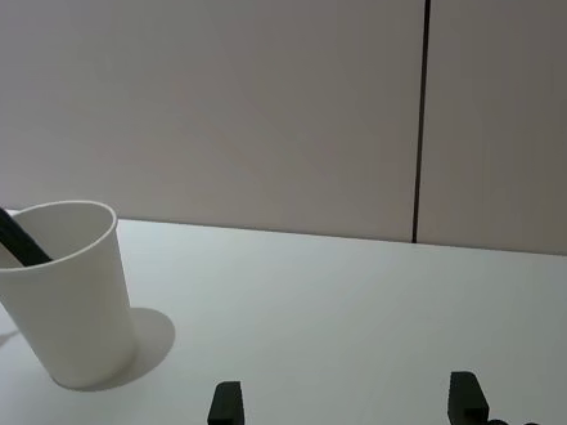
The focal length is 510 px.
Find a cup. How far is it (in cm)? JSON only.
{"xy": [70, 308], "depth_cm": 31.9}
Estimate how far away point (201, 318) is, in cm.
42.4
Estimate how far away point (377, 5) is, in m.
0.401
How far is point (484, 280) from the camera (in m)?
0.458
